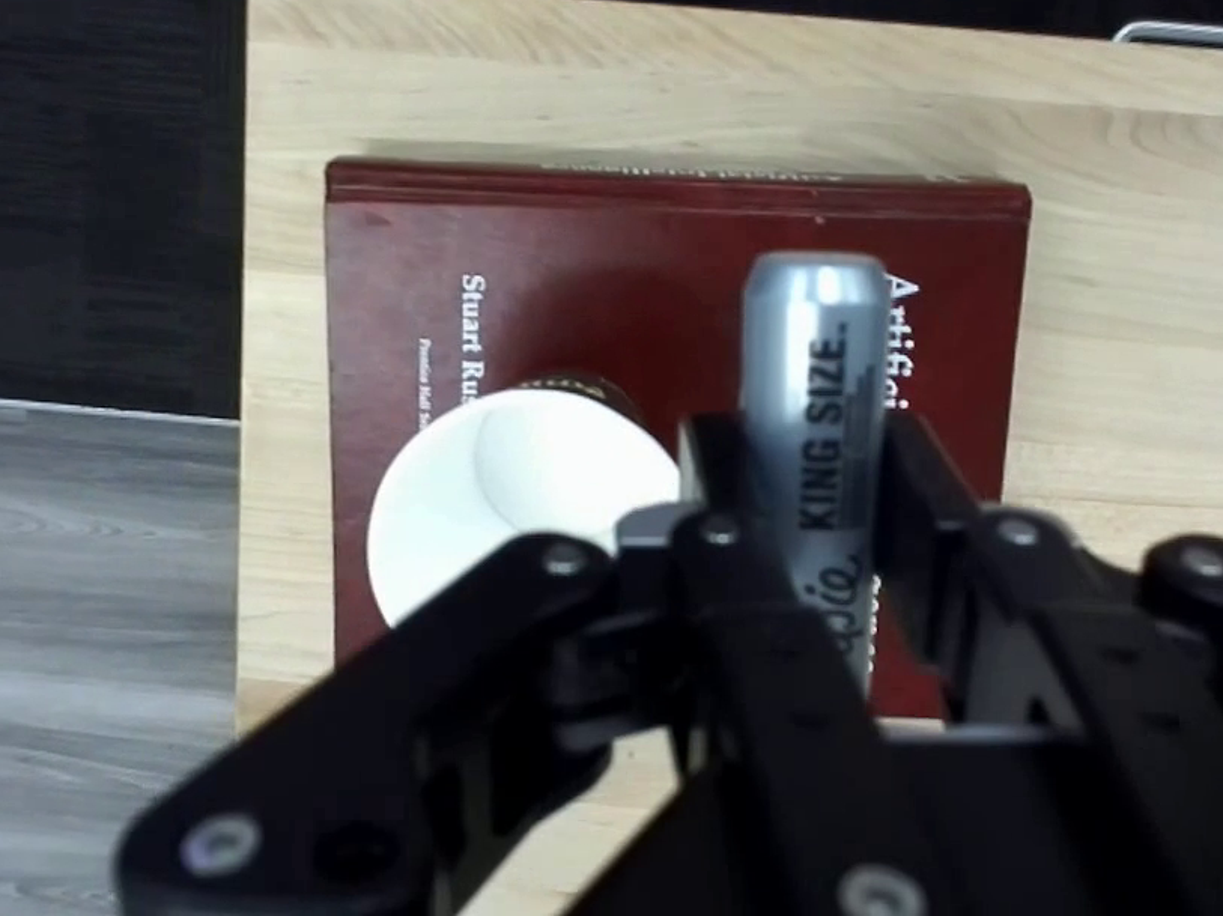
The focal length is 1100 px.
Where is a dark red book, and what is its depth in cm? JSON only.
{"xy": [597, 256], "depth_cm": 38.2}
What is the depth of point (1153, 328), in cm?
41.9
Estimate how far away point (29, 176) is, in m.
1.299
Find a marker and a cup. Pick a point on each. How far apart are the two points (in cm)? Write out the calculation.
Marker: at (819, 294), depth: about 15.3 cm
Cup: at (537, 459), depth: about 28.6 cm
Offset across the image: about 5.8 cm
Depth offset = 28.6 - 15.3 = 13.3 cm
Straight-line distance = sqrt(offset across the image^2 + depth offset^2) = sqrt(5.8^2 + 13.3^2) = 14.5 cm
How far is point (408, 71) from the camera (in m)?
0.411
